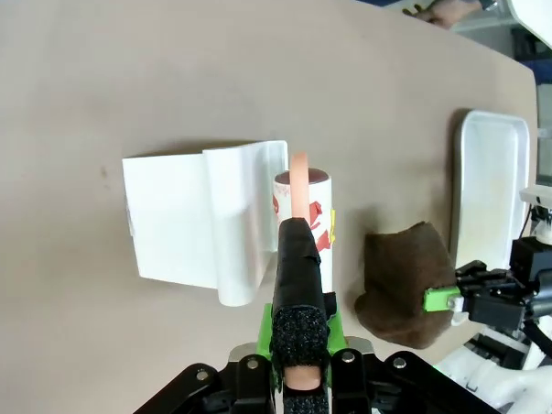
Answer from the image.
**Question:** Guess how far the white stand at (197, 219) is from the lens.
1) 43.8 cm
2) 23.4 cm
3) 82.3 cm
4) 12.4 cm
**Answer:** 2

**Question:** Say how far the white stand at (197, 219) is from the point at (499, 197).
1) 29.7 cm
2) 15.1 cm
3) 58.6 cm
**Answer:** 3

**Question:** How far into the scene is the point at (473, 137), counting from the camera?
1) 15.4 cm
2) 81.9 cm
3) 46.9 cm
4) 26.8 cm
**Answer:** 3

**Question:** What is the true 3D distance from the point at (473, 137) to the point at (515, 387)?
1) 90.6 cm
2) 42.9 cm
3) 62.4 cm
**Answer:** 3

**Question:** Between the point at (322, 208) and the point at (499, 197), which is further from where the shot was taken?
1) the point at (322, 208)
2) the point at (499, 197)
**Answer:** 2

